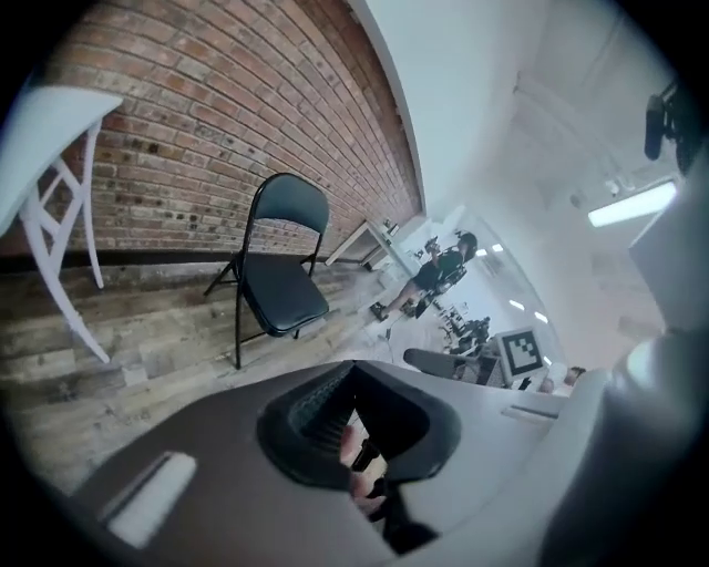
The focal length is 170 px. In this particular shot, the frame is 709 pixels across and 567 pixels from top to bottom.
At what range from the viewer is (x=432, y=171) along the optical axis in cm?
133.7

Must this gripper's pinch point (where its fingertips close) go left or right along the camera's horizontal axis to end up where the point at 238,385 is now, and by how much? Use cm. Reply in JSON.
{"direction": "left", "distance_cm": 55.0}

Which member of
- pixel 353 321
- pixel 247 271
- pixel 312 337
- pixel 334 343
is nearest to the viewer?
pixel 247 271

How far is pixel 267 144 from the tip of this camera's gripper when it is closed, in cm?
89.3

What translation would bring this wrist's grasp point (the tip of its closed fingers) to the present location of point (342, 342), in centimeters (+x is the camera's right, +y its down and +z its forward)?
(-11.1, 48.0, 126.8)

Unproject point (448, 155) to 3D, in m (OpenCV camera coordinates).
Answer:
(0.865, -1.164, 1.224)

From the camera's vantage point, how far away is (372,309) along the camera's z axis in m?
2.142

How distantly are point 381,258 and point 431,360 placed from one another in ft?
9.405

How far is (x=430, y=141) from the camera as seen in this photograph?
0.938 meters

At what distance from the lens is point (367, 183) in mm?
1234

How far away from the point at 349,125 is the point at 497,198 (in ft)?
9.014

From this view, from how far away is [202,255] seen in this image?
0.800 meters

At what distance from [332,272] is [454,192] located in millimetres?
2320

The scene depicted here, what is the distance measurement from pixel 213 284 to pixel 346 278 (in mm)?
1644

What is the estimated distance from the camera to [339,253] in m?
1.963

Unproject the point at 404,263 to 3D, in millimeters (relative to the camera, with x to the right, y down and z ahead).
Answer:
(503, -177, 1641)

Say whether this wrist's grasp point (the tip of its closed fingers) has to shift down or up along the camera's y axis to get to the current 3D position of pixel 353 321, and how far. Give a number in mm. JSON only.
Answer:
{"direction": "down", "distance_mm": 375}

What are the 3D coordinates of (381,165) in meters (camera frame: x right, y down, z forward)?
(0.206, -0.890, 1.138)

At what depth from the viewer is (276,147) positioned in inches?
23.99

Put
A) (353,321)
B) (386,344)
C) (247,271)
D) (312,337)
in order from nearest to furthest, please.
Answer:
(247,271) → (312,337) → (353,321) → (386,344)

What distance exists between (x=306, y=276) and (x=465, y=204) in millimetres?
2854

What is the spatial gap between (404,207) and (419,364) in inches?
89.68

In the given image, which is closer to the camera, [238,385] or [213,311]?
[238,385]

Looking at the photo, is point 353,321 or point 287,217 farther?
point 353,321

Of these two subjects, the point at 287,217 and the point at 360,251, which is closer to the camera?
the point at 287,217

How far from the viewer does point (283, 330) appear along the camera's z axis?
573mm

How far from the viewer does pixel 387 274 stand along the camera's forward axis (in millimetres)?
3303
